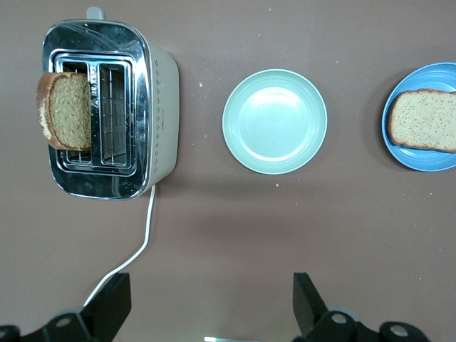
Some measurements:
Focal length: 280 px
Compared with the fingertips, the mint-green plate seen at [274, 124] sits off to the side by 0.10 m to the right.
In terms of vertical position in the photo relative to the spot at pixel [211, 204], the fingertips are further down.
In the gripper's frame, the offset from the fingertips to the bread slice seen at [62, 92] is 0.21 m to the left, 0.15 m up and 0.20 m forward.
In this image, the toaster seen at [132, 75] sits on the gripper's left.
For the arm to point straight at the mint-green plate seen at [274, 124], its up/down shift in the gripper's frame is 0.13 m up.
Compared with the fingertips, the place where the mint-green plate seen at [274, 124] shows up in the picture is higher.
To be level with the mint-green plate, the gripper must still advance 0.39 m.
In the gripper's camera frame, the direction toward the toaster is up.
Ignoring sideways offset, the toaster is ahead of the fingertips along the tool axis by 0.22 m.
